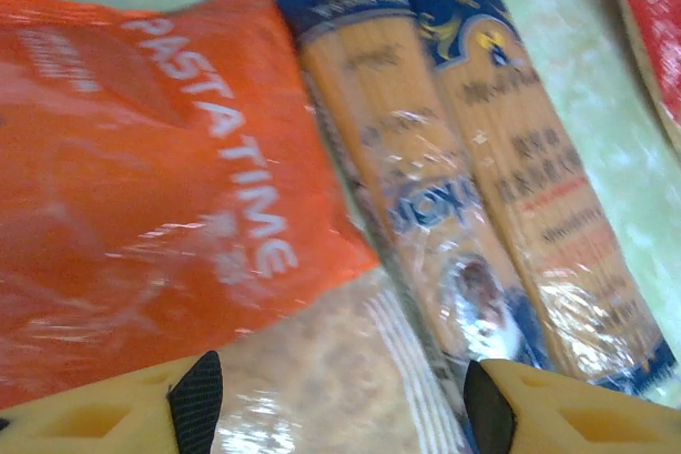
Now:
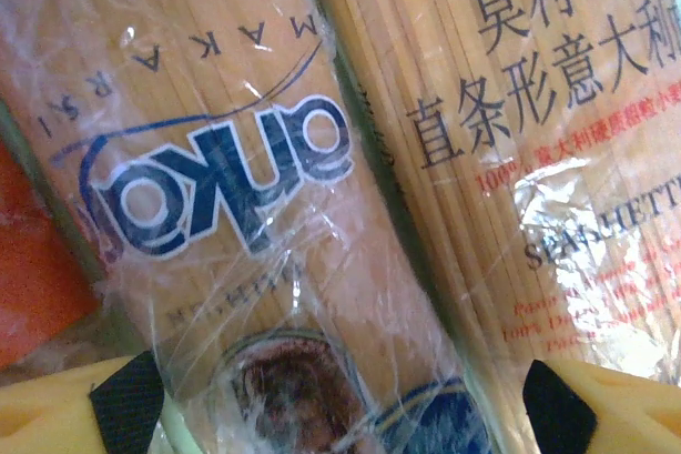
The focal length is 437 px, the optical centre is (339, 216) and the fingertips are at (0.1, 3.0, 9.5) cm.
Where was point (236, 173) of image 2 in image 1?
[456, 198]
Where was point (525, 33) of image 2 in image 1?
[532, 158]
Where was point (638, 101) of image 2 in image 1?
[571, 182]
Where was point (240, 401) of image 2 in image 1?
[457, 283]
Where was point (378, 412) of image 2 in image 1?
[504, 293]
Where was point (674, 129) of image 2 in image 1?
[585, 192]
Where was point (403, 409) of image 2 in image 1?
[513, 295]
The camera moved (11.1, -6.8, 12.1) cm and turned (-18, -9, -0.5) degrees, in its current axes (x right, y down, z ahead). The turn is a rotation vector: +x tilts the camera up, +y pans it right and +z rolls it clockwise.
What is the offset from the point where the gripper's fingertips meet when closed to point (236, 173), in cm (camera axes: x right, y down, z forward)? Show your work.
Match in image 1: (456, 198)
Lens distortion: small
With the camera's turn undone = (456, 198) rotated by (18, 9, 0.5) degrees = (546, 49)
Parallax in x = 546 − 236 = 310 px
Pixels from centre = 546 − 339 = 207 px
Depth = (focal length × move right − pixels from centre × move ahead) ÷ parallax = (437 × 11.1 − 207 × 12.1) ÷ 310 = (4850.7 − 2504.7) ÷ 310 = 2346 ÷ 310 = 7.6 cm
Right of the camera = (x − centre x) × depth ÷ focal length = (236 − 339) × 7.6 ÷ 437 = -1.8 cm
Down from the camera = (y − centre y) × depth ÷ focal length = (173 − 216) × 7.6 ÷ 437 = -0.7 cm
Offset = (right, down, depth) − fingertips = (-1.8, -0.7, 7.6) − (0.1, 3.0, 9.5) = (-1.9, -3.7, -1.9) cm
Is that point where the fingertips would close? no
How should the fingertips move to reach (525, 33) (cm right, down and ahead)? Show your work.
Match in image 1: (532, 158)
Lens distortion: small
With the camera's turn undone = (532, 158) rotated by (18, 9, 0.5) degrees = (649, -4)
Parallax in x = 649 − 525 = 124 px
Pixels from centre = 649 − 339 = 310 px
Depth = (focal length × move right − pixels from centre × move ahead) ÷ parallax = (437 × 11.1 − 310 × 12.1) ÷ 124 = (4850.7 − 3751) ÷ 124 = 1099.7 ÷ 124 = 8.9 cm
Right of the camera = (x − centre x) × depth ÷ focal length = (525 − 339) × 8.9 ÷ 437 = 3.8 cm
Down from the camera = (y − centre y) × depth ÷ focal length = (33 − 216) × 8.9 ÷ 437 = -3.7 cm
Offset = (right, down, depth) − fingertips = (3.8, -3.7, 8.9) − (0.1, 3.0, 9.5) = (3.7, -6.7, -0.6) cm
Is that point where the fingertips would close? no
